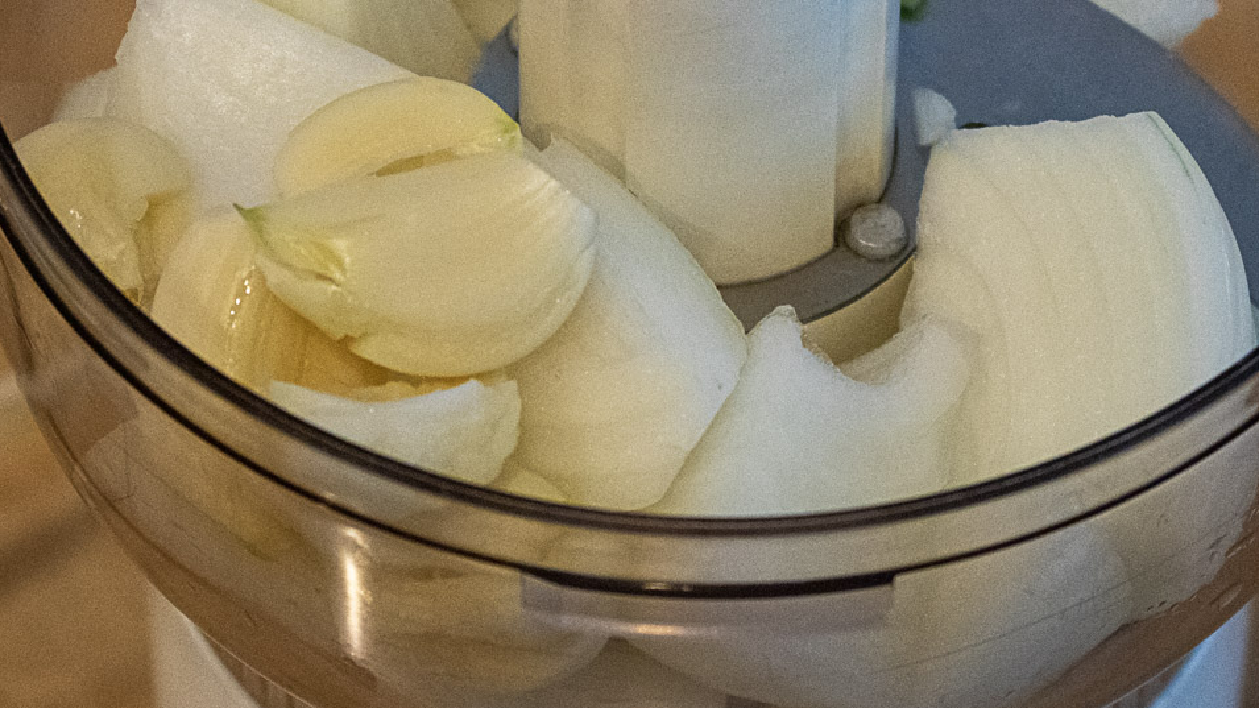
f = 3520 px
(1) Is the breadth of the garlic clove at column 433, row 261 smaller than 4 cm?
Solution: yep
(2) What's the depth to the garlic clove at column 433, row 261?
Solution: around 28.5 cm
(3) The length of the garlic clove at column 433, row 261 is what?
Solution: around 2.7 cm
